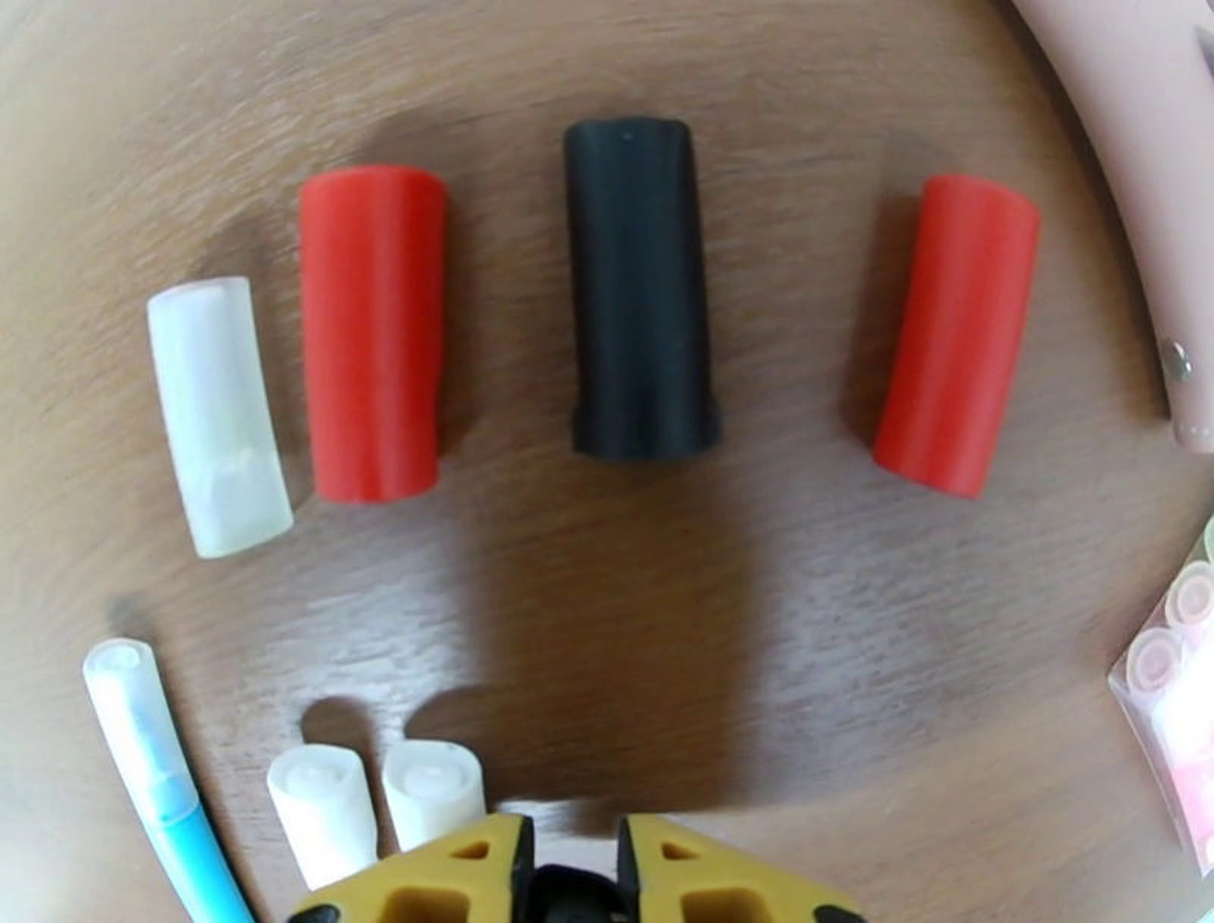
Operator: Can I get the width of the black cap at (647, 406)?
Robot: 1.4 cm
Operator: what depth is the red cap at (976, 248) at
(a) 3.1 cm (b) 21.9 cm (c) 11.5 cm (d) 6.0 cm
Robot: (d)
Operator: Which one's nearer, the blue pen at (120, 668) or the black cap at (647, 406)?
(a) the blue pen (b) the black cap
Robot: (b)
